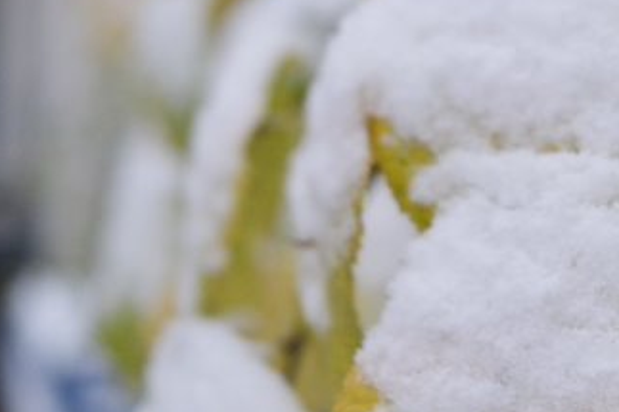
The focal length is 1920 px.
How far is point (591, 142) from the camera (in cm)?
31.5
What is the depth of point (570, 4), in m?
0.33
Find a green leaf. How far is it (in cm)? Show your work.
Location: (259, 225)
Edge pixels: (248, 336), (286, 60)
Span in pixels = sqrt((286 - 248)^2 + (336 - 60)^2) = 279 px
True span: about 6.2 cm
Distance = focal length * true span / span in pixels = 1920 * 6.2 / 279 = 42.7 cm
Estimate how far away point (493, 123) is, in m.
0.32
